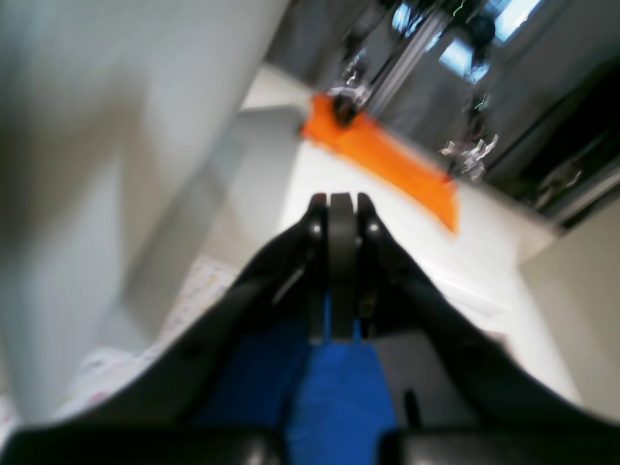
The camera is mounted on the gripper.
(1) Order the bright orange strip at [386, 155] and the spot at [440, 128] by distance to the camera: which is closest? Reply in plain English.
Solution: Should be the bright orange strip at [386, 155].
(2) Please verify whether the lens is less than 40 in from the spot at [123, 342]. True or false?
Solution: True
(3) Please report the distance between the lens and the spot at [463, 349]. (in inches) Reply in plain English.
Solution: Maybe 2.4 in.
